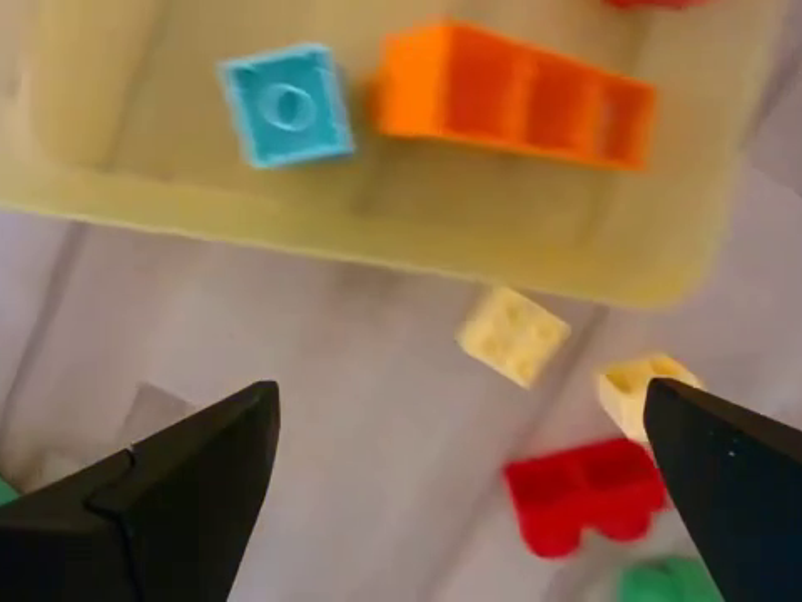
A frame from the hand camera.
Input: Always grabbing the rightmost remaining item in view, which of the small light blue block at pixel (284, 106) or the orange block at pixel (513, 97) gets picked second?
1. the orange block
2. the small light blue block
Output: 2
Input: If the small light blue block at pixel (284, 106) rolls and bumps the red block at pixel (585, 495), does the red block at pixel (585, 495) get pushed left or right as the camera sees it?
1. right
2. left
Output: 1
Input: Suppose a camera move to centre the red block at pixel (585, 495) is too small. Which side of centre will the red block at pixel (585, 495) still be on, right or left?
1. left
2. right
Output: 2
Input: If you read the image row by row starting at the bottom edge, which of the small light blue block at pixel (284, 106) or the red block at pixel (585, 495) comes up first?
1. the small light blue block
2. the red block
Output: 2
